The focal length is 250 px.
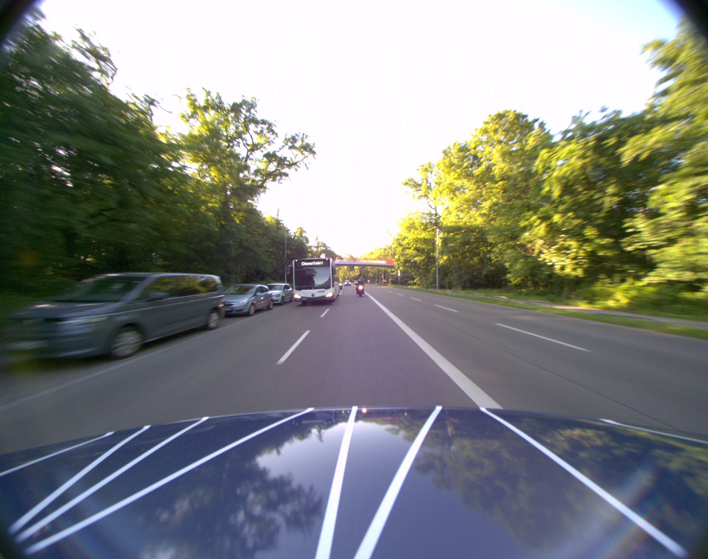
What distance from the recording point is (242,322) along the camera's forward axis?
1062cm

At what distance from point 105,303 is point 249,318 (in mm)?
5970

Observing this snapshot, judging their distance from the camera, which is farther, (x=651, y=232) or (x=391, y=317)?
(x=651, y=232)

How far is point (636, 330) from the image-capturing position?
22.4 ft

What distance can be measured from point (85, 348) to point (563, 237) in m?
19.8

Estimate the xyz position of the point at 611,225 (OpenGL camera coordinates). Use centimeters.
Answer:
(1480, 329, -1435)

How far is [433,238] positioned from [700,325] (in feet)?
121

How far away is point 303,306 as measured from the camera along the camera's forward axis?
1612cm

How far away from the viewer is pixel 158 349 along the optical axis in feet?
21.4

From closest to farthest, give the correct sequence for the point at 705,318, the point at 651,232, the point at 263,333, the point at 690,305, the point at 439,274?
the point at 263,333, the point at 705,318, the point at 690,305, the point at 651,232, the point at 439,274

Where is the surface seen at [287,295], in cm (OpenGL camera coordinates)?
(-482, -93, -1766)

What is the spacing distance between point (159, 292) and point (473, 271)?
32702 millimetres

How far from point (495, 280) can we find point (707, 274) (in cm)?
2889

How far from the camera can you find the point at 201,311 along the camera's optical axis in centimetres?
775

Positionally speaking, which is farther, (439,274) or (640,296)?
(439,274)

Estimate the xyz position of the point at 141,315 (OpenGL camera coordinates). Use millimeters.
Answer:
(-4880, -770, -5671)

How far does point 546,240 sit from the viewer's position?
1486cm

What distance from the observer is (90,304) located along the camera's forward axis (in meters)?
5.39

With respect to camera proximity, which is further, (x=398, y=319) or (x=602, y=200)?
(x=602, y=200)

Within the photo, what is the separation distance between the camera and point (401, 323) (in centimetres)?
902

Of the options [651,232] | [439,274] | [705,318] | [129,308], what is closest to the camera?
[129,308]

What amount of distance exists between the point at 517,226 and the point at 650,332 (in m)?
12.5

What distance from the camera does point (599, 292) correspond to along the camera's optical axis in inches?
511
